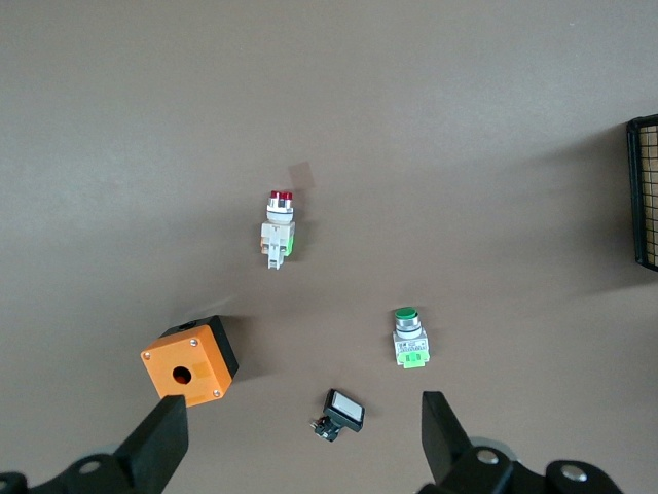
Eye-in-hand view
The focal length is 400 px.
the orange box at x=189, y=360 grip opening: 9 centimeters
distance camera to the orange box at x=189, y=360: 43 centimeters
